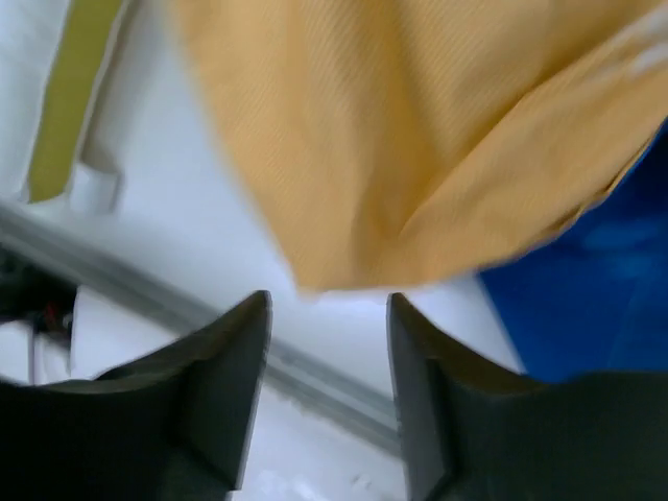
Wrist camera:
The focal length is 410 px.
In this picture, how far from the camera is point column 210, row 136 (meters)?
0.353 m.
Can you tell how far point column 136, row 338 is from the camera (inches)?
17.4 in.
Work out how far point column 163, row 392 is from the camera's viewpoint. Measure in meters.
0.063 m.
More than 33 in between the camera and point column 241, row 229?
No.
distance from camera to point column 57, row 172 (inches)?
16.3 in.
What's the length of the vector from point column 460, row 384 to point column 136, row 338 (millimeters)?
449 mm.
